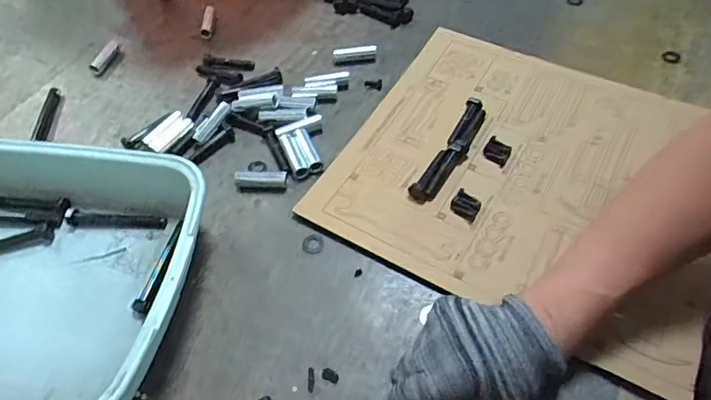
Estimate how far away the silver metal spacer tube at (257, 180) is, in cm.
49.8
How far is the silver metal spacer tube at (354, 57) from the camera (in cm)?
61.1
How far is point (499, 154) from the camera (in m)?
0.503
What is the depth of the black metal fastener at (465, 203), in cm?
46.8
